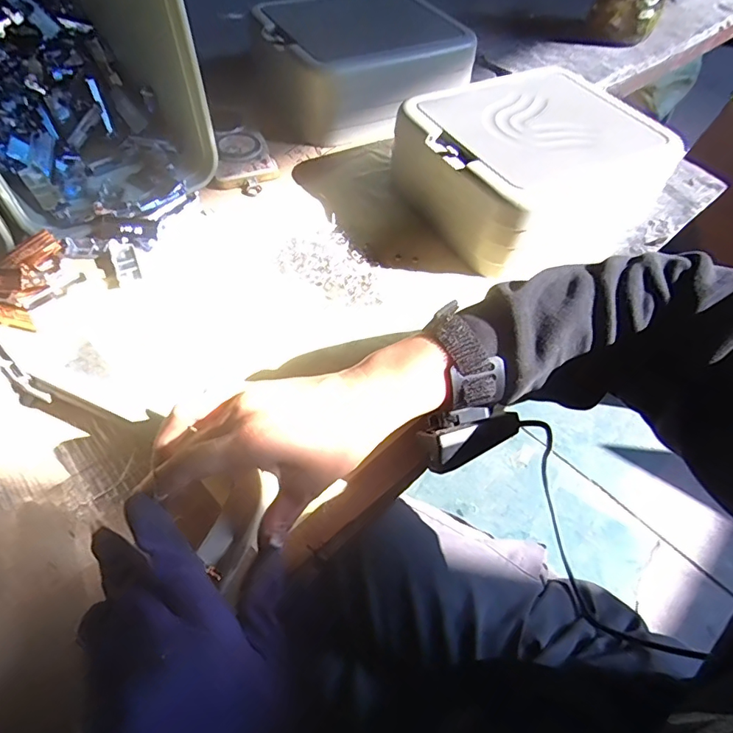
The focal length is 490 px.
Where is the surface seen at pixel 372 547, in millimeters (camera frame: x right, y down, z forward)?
(6, 167, 445)

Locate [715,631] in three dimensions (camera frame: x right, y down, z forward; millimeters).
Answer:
(694, 527, 955)

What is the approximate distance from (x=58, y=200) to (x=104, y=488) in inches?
12.90

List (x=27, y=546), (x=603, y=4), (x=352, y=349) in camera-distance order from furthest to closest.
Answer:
1. (x=603, y=4)
2. (x=352, y=349)
3. (x=27, y=546)

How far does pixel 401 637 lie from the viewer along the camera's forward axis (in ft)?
1.357

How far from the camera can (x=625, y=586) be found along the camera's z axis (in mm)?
1062

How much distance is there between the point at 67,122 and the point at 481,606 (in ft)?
2.269

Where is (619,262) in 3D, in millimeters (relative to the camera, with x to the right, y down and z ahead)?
(174, -71, 333)

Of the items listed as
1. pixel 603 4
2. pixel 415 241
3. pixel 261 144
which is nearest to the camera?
pixel 415 241

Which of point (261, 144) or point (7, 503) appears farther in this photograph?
point (261, 144)

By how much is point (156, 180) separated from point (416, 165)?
288mm

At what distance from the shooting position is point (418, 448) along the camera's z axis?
0.352 meters

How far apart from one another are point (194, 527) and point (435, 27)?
2.246 ft

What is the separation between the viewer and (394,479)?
0.354m

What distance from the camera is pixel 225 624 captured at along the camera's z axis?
0.256m

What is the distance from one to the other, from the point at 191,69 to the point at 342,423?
0.407m

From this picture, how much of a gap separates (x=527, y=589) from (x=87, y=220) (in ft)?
1.864

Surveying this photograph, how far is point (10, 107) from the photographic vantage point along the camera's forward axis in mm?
537

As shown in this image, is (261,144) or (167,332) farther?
(261,144)

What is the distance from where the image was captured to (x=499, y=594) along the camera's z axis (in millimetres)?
428

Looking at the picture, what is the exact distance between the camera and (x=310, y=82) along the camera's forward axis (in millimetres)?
572

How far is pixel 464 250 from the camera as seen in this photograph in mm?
500
